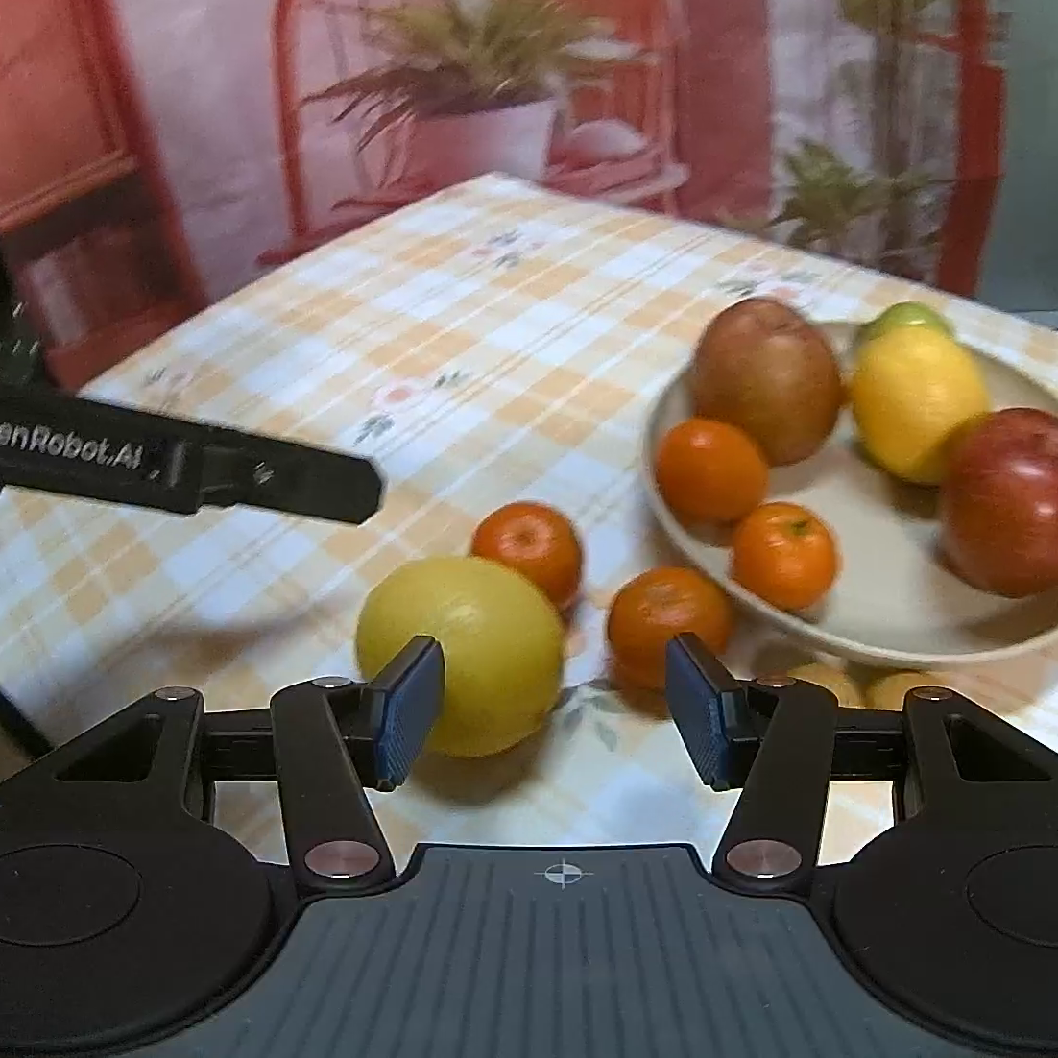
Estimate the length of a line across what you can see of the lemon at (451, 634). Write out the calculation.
True size ≈ 5.1 cm
Endpoints: (397, 569), (534, 733)
Size in pixels = √((534 - 397)² + (733 - 569)²) = 214 px
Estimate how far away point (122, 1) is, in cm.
45.7
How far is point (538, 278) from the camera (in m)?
0.448
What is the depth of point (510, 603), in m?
0.160
